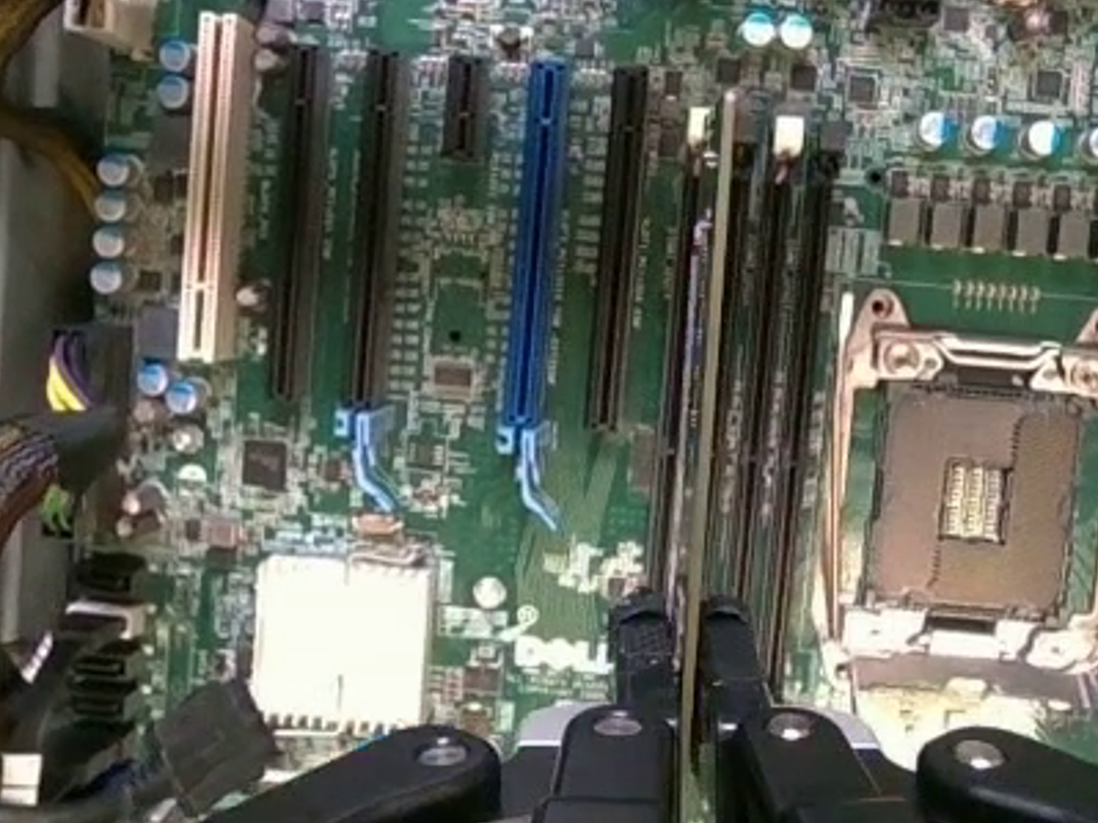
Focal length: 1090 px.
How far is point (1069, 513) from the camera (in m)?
0.272
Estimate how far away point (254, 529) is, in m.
0.284
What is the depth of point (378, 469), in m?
0.282
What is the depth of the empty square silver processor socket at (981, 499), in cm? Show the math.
Real size ~ 8.2 cm
Edges: (974, 658), (990, 334)
Size in pixels = sqrt((990 - 974)**2 + (658 - 334)**2) = 324 px
Depth = focal length * real size / size in pixels = 1090 * 8.2 / 324 = 27.6 cm
